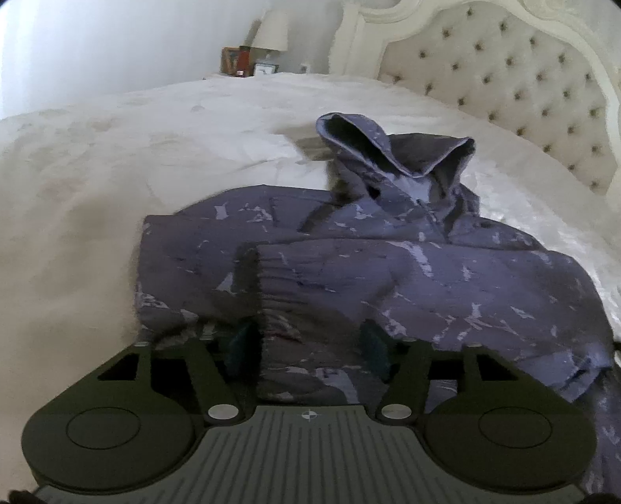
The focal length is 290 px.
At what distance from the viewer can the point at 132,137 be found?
0.906ft

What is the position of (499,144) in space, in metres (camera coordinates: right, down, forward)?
(0.663, -0.382, 0.839)

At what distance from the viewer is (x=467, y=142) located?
1.157 ft

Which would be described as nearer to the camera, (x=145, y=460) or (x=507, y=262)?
(x=145, y=460)

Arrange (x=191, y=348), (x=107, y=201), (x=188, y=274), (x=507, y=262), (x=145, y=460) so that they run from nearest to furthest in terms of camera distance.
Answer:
(x=145, y=460)
(x=191, y=348)
(x=188, y=274)
(x=107, y=201)
(x=507, y=262)

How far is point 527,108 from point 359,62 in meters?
0.834

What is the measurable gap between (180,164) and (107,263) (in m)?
0.141

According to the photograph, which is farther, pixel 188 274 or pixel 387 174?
pixel 387 174

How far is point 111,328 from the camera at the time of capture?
11.5cm

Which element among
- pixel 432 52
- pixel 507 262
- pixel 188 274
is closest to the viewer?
pixel 188 274

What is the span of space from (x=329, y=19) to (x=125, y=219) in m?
1.614

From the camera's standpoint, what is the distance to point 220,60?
4.242ft

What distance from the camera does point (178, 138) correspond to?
295 millimetres

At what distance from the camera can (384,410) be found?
6.1 centimetres

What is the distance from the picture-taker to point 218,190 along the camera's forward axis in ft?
0.765

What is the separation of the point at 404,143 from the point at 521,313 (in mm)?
330

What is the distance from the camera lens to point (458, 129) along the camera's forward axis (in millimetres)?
843

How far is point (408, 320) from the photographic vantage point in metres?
0.159

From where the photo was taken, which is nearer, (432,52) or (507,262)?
(507,262)

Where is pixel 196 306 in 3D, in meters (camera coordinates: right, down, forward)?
(-0.053, 0.025, 0.131)

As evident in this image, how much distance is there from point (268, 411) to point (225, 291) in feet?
0.299

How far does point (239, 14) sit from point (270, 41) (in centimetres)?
26.2

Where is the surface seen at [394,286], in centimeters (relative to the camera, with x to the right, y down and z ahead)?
(5.0, 2.0, 17.2)
